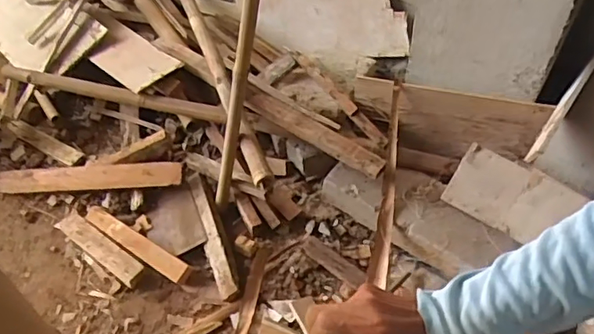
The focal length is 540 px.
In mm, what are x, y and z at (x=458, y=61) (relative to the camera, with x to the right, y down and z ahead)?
(432, -283, 1451)

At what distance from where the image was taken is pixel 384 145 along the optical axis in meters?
1.504

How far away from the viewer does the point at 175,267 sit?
145.2 cm

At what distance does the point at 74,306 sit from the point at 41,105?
751 millimetres

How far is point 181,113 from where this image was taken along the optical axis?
1619 millimetres

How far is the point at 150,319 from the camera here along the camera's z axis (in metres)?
1.411

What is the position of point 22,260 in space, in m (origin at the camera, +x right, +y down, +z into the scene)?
(-0.770, 0.261, 1.526)

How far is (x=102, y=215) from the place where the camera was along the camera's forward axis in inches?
60.95

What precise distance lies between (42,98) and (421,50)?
124.6cm

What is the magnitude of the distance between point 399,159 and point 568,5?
1.865 ft

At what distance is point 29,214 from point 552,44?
149.0 centimetres

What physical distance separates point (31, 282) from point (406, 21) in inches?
51.12

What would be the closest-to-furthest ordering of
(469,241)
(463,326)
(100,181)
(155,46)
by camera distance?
(463,326) < (469,241) < (100,181) < (155,46)

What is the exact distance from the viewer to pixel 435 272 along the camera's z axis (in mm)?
1445

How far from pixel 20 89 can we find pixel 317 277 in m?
1.176

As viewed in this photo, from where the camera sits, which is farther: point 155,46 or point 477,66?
point 155,46

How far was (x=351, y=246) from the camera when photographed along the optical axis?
1.511 meters

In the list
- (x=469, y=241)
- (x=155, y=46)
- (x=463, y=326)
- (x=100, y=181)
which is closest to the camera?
(x=463, y=326)

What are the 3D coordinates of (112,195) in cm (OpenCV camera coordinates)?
(-54.5, 8.3, 160.4)

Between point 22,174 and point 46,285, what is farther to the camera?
point 22,174

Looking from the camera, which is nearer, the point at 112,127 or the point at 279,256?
the point at 279,256

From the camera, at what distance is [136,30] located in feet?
6.214

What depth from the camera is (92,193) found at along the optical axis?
1.612 meters
